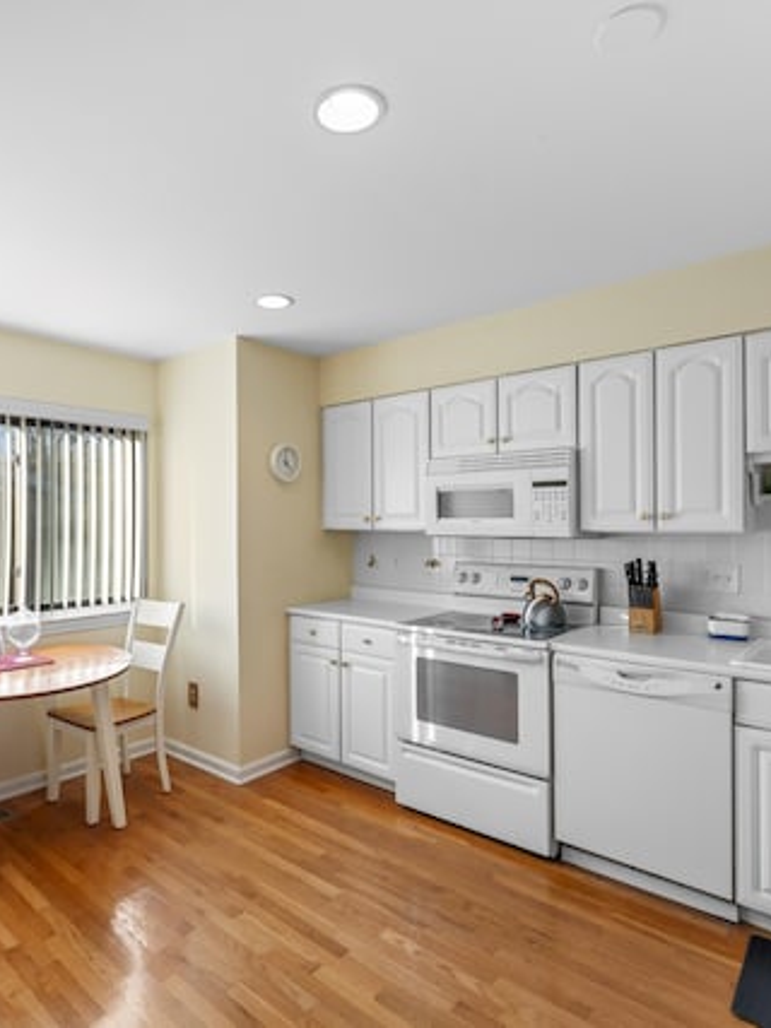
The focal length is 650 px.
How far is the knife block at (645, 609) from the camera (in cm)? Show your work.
Opposite edges: (644, 587), (644, 634)
Actual size ≈ 20.6 cm
Size in the image = 634 - 587 = 47 px
Depth = focal length * actual size / size in the image = 650 * 20.6 / 47 = 284.9 cm
